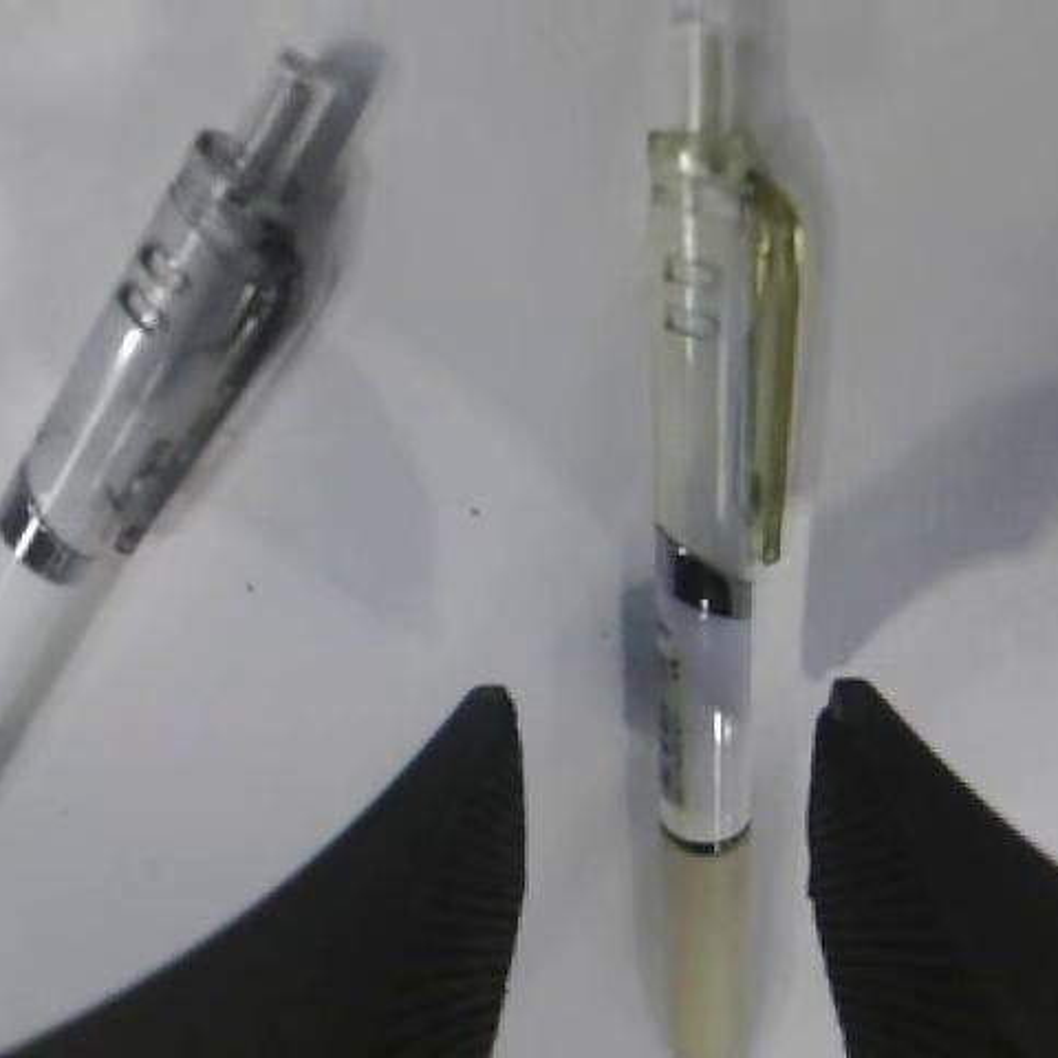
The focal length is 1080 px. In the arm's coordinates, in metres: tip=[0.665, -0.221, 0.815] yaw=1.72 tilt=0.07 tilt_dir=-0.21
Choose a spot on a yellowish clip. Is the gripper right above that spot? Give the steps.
Yellowish clip: pixel (776, 375)
Going straight down, the gripper lands at: (661, 679)
Error right in the image ≈ 0.011 m
Error up in the image ≈ 0.035 m
Image right, in the arm's axes = (cos(yaw), sin(yaw)) = (cos(1.72), sin(1.72)) = (-0.149, 0.989)
Image up, in the arm's axes = (-sin(yaw), cos(yaw)) = (-0.989, -0.149)
Move = error right * image right + error up * image up = 0.011 * (-0.149, 0.989) + 0.035 * (-0.989, -0.149) = (-0.036, 0.006) m
New position = tip + move = (0.665, -0.221) + (-0.036, 0.006) = (0.629, -0.215) m
Distance to move = sqrt((-0.036)^2 + 0.006^2) = 0.036 m
Lined up (within 0.02 m)? 0.036 >= 0.02, so no
